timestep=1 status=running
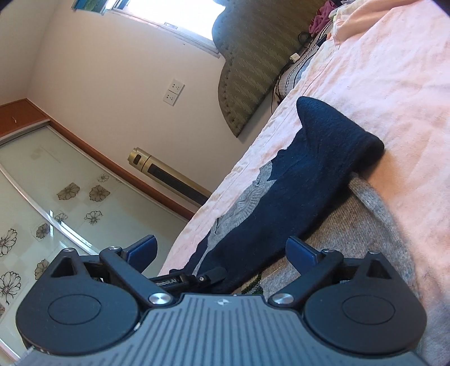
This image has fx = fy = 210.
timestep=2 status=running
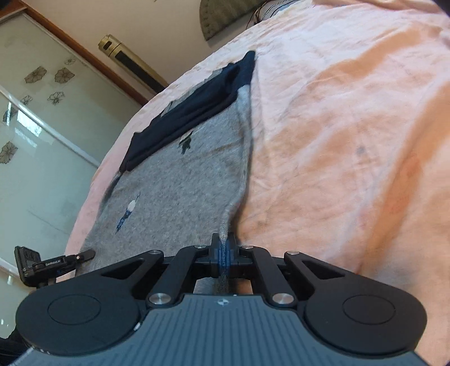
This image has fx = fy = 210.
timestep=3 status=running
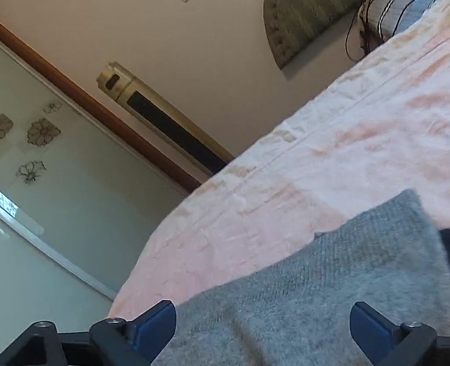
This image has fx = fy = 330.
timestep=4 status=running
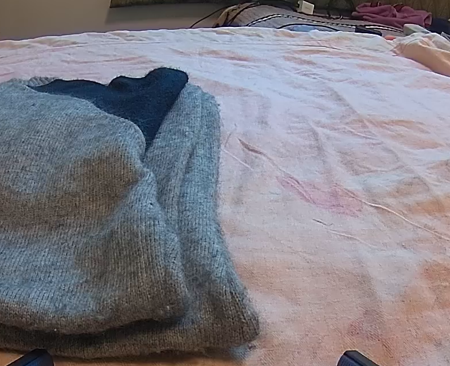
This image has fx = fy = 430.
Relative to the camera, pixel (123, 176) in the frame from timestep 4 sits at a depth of 0.6 feet.
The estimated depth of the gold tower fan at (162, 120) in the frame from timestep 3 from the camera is 4.2 feet.
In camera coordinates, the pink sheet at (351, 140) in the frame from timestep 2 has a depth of 0.4 feet.
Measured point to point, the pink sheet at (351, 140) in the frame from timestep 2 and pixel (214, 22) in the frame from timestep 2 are 4.6 feet apart.
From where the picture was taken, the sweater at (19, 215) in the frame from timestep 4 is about 0.6 feet away.
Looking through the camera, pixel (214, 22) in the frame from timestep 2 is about 3.4 feet away.
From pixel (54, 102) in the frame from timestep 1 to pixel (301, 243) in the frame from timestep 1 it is 7.3 feet.
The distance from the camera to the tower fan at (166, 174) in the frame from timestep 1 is 4.3 feet.
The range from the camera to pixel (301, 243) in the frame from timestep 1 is 0.4 feet.
